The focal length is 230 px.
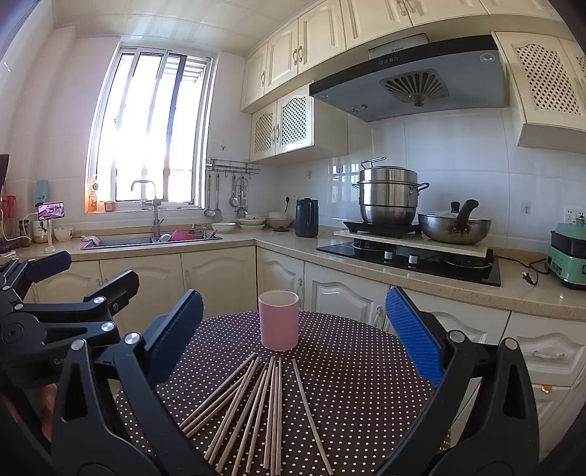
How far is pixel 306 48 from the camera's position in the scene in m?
1.03

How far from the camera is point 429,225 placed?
70.4 cm

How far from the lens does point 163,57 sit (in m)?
1.22

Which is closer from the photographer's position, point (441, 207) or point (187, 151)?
point (441, 207)

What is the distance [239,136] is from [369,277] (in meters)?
1.51

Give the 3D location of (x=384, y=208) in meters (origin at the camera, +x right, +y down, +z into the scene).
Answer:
(0.366, -0.068, 0.860)

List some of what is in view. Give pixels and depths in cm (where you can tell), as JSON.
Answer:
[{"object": "green appliance", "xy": [569, 256]}, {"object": "brown dotted cloth", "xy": [359, 366], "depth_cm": 35.1}, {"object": "pink cup", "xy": [279, 320], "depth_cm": 39.6}]

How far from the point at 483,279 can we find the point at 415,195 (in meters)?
0.46

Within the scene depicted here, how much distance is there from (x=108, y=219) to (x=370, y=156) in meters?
1.75

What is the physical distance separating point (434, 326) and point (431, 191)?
3.825 ft

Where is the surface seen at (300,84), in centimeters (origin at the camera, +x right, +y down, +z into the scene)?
(3.9, -89.3, 122.2)

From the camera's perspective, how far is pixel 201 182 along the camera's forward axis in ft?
5.17

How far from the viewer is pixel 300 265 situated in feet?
3.17

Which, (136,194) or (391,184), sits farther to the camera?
(136,194)

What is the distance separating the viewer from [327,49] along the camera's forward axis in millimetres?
913

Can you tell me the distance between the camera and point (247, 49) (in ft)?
4.90

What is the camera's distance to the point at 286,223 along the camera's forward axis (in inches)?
68.71

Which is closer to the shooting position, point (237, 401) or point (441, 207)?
point (237, 401)
